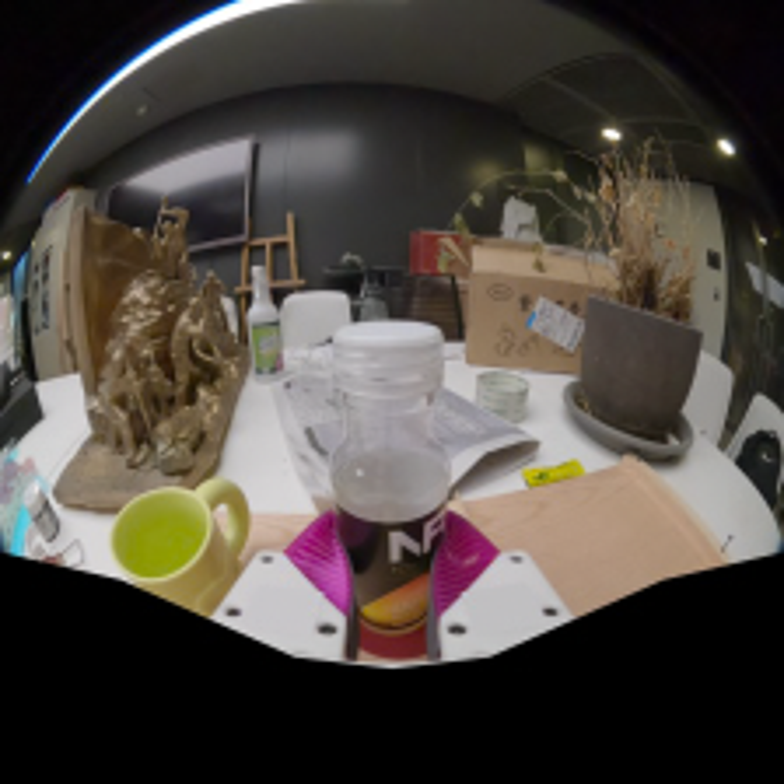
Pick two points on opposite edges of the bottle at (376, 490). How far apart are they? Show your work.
Physical size ≈ 4.0 cm
Edge pixels: (334, 490), (446, 490)
Apparent size = 446 - 334 = 112 px
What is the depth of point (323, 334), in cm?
148.7
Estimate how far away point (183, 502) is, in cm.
15.0
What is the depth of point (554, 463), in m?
0.340
